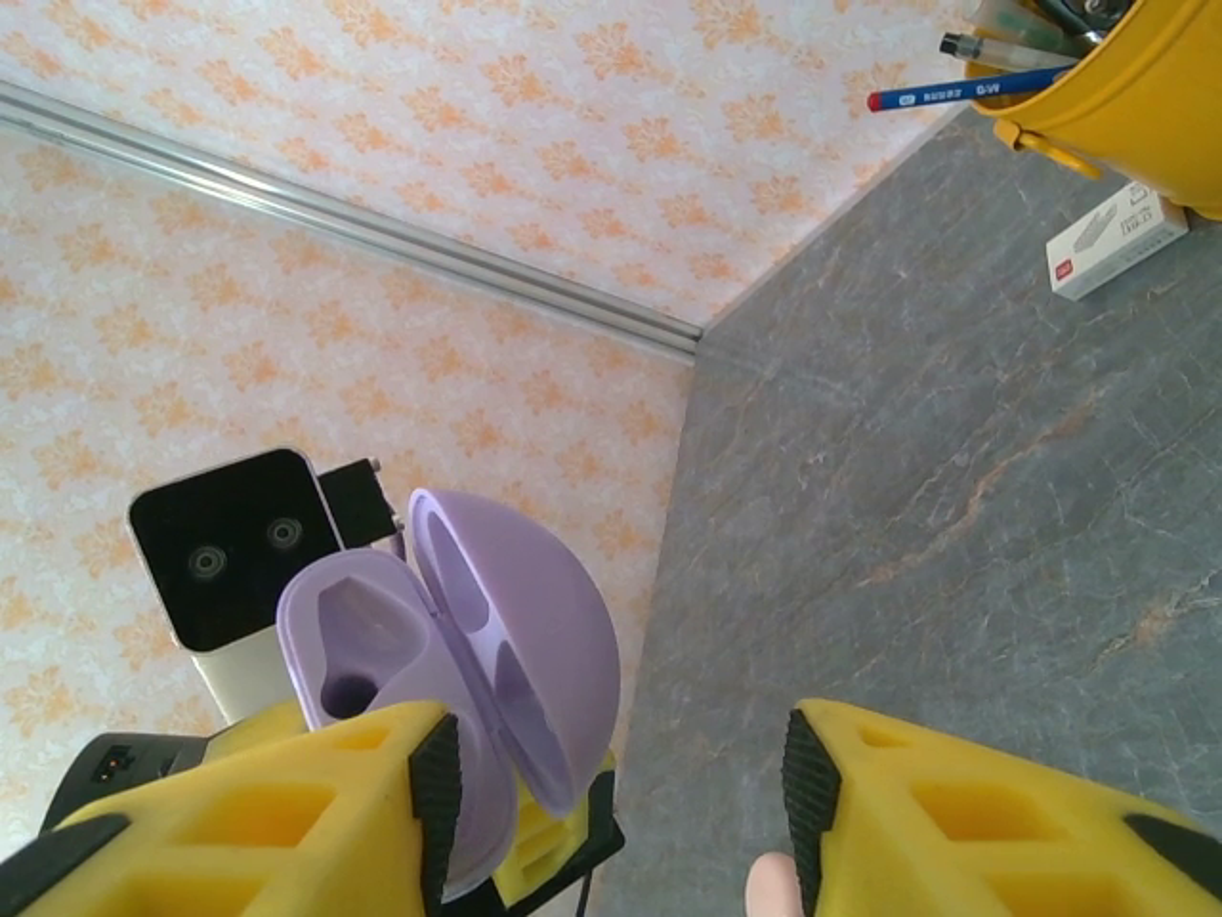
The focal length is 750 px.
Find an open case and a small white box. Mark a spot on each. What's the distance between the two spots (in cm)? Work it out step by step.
Open case: pixel (363, 650), depth ≈ 10.4 cm
Small white box: pixel (1117, 245), depth ≈ 32.3 cm
Offset in the image plane ≈ 28.0 cm
Depth offset = 32.3 - 10.4 = 21.9 cm
Total distance = √(offset in the image plane² + depth offset²) = √(28.0² + 21.9²) = 35.5 cm
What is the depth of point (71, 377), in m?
0.73
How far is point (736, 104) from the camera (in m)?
0.58
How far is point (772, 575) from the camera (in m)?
0.56
